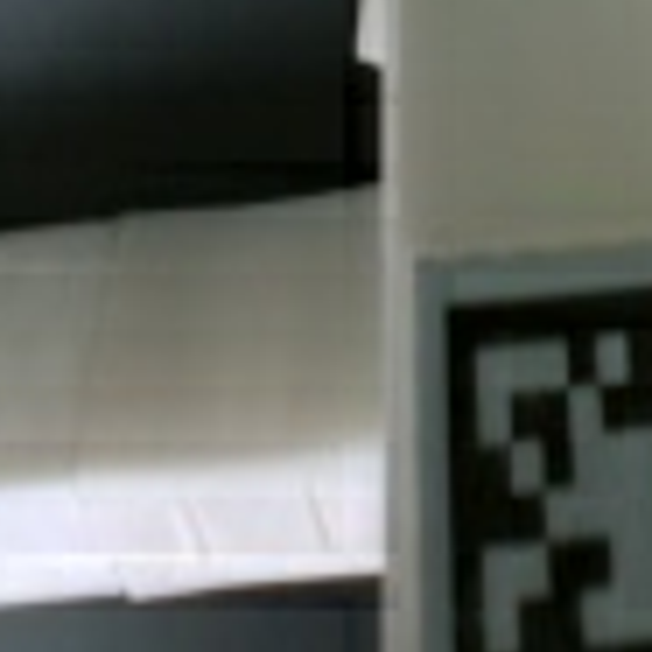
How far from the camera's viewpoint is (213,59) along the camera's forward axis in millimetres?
181

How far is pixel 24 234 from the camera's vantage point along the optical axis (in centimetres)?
20.6

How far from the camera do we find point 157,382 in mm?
187

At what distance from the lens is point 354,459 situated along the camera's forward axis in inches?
6.83

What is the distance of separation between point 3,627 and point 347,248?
0.13 meters

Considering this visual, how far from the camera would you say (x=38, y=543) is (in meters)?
0.19

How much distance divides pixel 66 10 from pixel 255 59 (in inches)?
1.13

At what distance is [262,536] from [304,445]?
15 millimetres

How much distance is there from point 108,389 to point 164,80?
3.0 cm

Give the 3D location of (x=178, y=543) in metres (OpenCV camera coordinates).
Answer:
(-0.024, 0.020, 0.189)

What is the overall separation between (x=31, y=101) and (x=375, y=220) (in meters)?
0.06

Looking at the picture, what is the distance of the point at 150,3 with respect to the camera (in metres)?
0.18

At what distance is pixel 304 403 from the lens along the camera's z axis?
178 mm

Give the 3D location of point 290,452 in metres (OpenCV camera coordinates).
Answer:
(-0.005, 0.011, 0.176)

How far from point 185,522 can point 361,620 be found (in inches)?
3.25

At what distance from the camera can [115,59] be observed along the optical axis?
0.18 metres

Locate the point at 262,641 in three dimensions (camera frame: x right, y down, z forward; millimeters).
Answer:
(-14, 42, 269)

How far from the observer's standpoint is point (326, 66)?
7.01 inches
